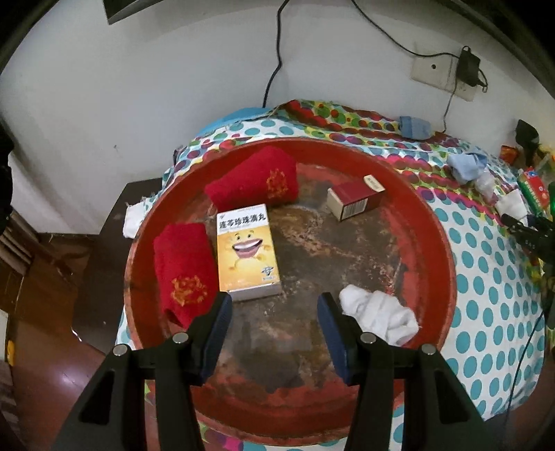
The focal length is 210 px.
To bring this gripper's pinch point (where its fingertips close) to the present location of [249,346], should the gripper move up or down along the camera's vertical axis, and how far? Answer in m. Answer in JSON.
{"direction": "down", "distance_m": 0.058}

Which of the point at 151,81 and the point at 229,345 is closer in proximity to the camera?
the point at 229,345

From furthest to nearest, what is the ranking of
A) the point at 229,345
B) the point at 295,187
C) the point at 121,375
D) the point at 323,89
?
the point at 323,89
the point at 295,187
the point at 229,345
the point at 121,375

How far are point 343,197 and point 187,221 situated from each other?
0.609 ft

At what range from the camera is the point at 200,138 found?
32.3 cm

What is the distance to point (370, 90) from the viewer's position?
0.988 feet

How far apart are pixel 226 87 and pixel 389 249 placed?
0.40m

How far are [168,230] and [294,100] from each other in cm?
29.8

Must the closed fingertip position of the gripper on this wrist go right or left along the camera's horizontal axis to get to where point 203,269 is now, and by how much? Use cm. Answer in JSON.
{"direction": "left", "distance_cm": 6.0}

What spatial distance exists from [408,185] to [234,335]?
0.24 meters

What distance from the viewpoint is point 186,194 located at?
0.25 meters

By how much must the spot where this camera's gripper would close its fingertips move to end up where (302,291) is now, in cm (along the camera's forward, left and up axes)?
(6.1, -2.7, -1.3)

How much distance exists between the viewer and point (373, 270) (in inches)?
7.67

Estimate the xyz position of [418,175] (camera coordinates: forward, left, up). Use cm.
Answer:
(26.3, -22.3, 9.8)

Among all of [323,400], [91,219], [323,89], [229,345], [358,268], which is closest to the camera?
[323,400]

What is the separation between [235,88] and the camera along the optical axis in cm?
33.4

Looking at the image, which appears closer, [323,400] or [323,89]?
[323,400]

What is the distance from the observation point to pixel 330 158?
0.27 metres

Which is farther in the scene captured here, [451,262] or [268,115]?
[268,115]

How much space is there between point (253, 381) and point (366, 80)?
47.6 centimetres

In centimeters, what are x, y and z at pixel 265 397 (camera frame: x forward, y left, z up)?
(14.1, 0.7, -13.1)

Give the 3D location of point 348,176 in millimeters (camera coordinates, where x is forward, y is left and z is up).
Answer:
(266, -100, 84)

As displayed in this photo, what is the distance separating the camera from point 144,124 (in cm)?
39.7

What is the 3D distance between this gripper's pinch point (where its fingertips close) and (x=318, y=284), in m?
0.08

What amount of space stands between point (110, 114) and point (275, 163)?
50.8 cm

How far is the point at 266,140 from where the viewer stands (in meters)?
0.27

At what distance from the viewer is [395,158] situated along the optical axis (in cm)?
28.3
